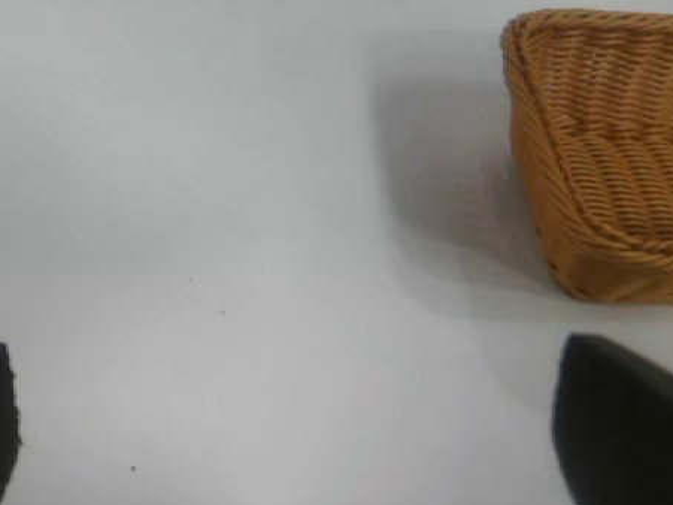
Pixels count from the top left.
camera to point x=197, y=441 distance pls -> 0.374 m.
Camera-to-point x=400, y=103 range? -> 0.540 m.
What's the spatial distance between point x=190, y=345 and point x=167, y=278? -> 0.046 m.
